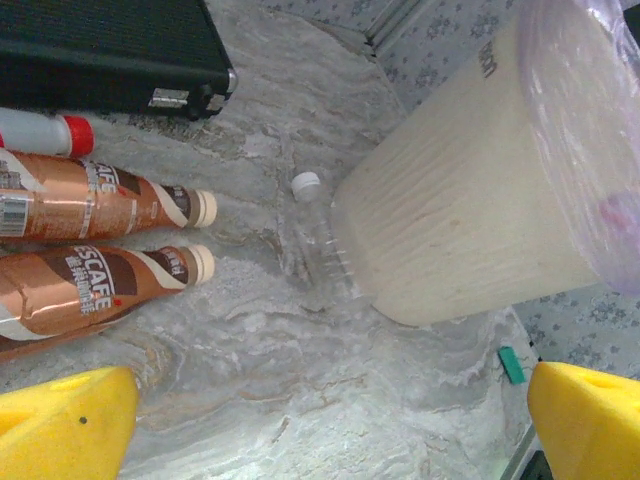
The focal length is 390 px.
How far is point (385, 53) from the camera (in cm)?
80.5
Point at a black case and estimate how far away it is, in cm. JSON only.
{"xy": [103, 55], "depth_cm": 29.5}
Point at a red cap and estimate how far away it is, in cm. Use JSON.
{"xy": [81, 130], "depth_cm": 29.6}
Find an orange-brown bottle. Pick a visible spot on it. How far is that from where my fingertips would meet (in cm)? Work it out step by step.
Where the fingertips would meet: pixel (330, 388), depth ≈ 9.3 cm
Orange-brown bottle: pixel (65, 294), depth ≈ 21.9 cm
Forward = object depth - fingertip depth = 21.9 - 9.3 = 12.6 cm
Right of the fingertips ≈ -14.8 cm
Down from the fingertips ≈ -0.5 cm
Straight-line distance = √(forward² + right² + down²) = √(12.6² + (-14.8)² + (-0.5)²) = 19.4 cm
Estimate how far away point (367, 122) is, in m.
0.613
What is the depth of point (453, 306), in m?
0.407
